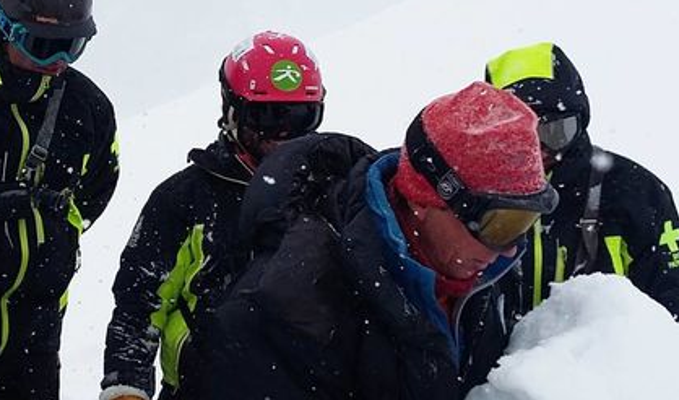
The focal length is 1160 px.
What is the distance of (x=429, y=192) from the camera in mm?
2592

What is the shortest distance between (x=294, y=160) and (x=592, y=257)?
61.1 inches

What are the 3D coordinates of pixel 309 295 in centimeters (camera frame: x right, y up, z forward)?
(-7, -21, 255)

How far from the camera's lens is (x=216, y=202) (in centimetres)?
428

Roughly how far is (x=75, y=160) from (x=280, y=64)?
1096 millimetres

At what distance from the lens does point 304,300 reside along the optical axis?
2.55 meters

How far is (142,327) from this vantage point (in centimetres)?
424

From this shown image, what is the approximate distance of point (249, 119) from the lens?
421 centimetres

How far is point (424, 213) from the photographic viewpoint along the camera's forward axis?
8.61 feet

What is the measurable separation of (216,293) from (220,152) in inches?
22.1

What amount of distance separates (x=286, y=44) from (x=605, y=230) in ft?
4.22

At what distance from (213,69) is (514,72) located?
41806 millimetres

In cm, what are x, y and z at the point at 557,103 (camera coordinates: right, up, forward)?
(71, 32, 398)

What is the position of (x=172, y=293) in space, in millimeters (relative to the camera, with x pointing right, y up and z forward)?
(-626, -352, 4315)

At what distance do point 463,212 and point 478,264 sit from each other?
167 mm

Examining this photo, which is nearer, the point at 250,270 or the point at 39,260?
the point at 250,270

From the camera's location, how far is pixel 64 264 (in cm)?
464

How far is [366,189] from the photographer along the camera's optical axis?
269 cm

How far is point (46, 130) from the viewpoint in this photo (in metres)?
4.54

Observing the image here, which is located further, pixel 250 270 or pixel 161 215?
pixel 161 215
